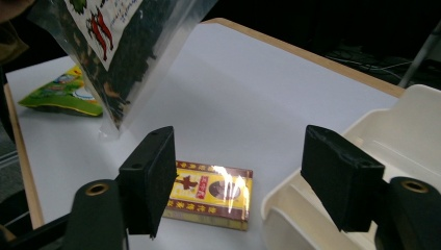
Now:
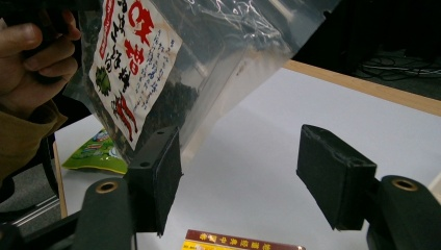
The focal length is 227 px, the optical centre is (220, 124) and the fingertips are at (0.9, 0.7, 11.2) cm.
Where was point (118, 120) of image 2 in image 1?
[92, 40]
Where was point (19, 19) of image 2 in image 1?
out of view
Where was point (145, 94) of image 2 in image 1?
[124, 6]
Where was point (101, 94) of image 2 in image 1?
[75, 13]
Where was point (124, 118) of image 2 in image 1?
[99, 36]
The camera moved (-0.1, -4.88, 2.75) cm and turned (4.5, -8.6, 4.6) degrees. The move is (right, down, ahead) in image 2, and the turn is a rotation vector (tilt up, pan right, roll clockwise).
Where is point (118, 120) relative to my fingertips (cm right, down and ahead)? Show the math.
In image 1: (92, 40)
Lens distortion: small
Without the rotation = (92, 40) rotated by (-4.5, 8.6, -4.6) degrees = (131, 73)
Shift in y = 73 - 120 = -47 px
Pixels from centre = 73 - 124 = -51 px
Depth = (focal length * move down - pixels from centre * move ahead) / shift = (227 * (-4.88) - (-51) * 2.75) / (-47) = (-1107.76 - (-140.25)) / (-47) = -967.51 / (-47) = 20.6 cm
Right of the camera = (x - centre x) * depth / focal length = (118 - 220) * 20.6 / 227 = -9.3 cm
Down from the camera = (y - centre y) * depth / focal length = (120 - 124) * 20.6 / 227 = -0.4 cm
From the fingertips = (right, down, depth) - fingertips = (-9.3, -0.4, 20.6) - (0.9, 0.7, 11.2) = (-10.2, -1.1, 9.4) cm
Would the fingertips close on that exact spot? no
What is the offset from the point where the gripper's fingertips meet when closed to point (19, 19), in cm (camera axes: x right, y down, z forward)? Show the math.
In image 1: out of view, so can't triangulate
Depth ≈ 20.6 cm
Right of the camera ≈ -18.4 cm
Down from the camera ≈ -9.7 cm
From the fingertips = (right, down, depth) - fingertips = (-18.4, -9.7, 20.6) - (0.9, 0.7, 11.2) = (-19.3, -10.4, 9.4) cm
Would the fingertips close on that exact spot? no
